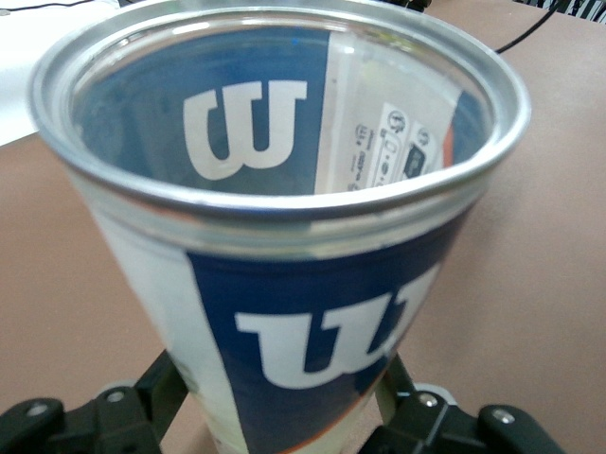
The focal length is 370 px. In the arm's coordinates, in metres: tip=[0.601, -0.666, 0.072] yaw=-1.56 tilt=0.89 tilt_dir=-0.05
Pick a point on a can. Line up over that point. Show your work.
Can: at (280, 161)
Going straight down, the gripper lands at: (280, 424)
Gap right in the picture ~ -0.005 m
Gap up in the picture ~ 0.057 m
Picture right, in the arm's axes = (cos(yaw), sin(yaw)) = (cos(-1.56), sin(-1.56)) = (0.011, -1.000)
Picture up, in the arm's axes = (-sin(yaw), cos(yaw)) = (1.000, 0.011)
Move = gap right * picture right + gap up * picture up = -0.005 * (0.011, -1.000) + 0.057 * (1.000, 0.011) = (0.057, 0.006) m
Goal = tip + move = (0.601, -0.666) + (0.057, 0.006) = (0.658, -0.660) m
Distance to move = sqrt(0.057**2 + 0.006**2) = 0.057 m
Lined up already (within 0.02 m)? 0.057 >= 0.02, so no
